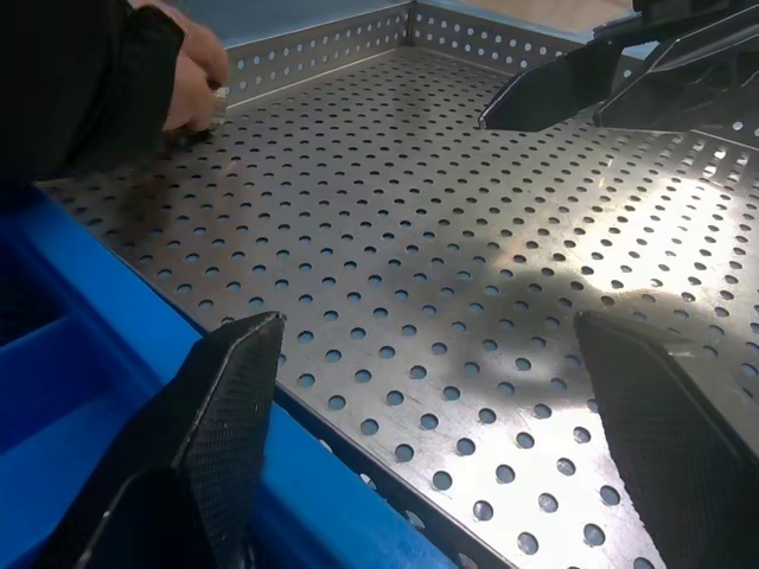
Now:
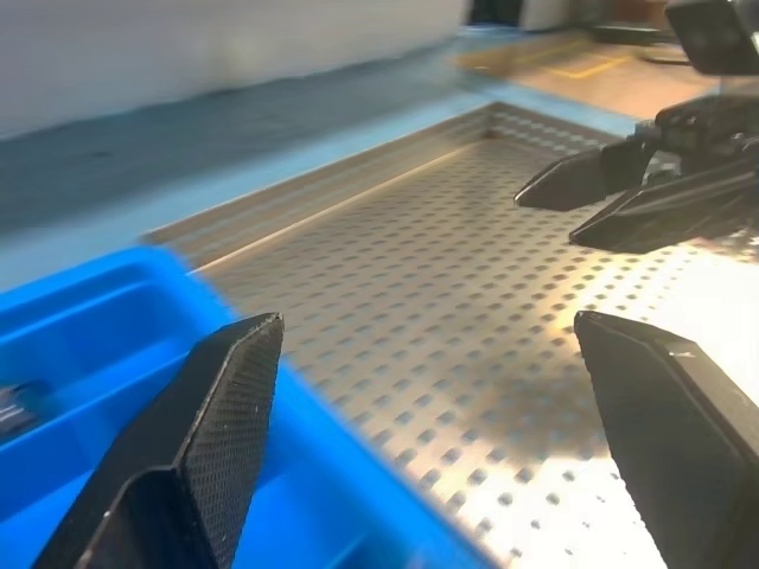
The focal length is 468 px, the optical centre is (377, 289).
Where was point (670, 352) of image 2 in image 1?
on the gripper
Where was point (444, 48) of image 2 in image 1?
out of view
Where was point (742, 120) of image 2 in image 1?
out of view
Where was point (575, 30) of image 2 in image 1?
out of view
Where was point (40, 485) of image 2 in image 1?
out of view
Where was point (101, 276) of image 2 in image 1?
out of view
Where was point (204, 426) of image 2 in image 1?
on the gripper
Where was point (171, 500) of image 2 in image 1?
on the gripper
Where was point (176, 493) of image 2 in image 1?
on the gripper
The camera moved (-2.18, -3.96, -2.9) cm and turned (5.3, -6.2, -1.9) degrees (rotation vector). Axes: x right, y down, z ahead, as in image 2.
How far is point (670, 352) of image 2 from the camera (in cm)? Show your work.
In image 1: it moves with the camera, so can't triangulate
Depth by eye ≈ 7.6 cm
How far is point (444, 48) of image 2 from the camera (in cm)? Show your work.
In image 1: out of view, so can't triangulate
Depth by eye ≈ 86.2 cm
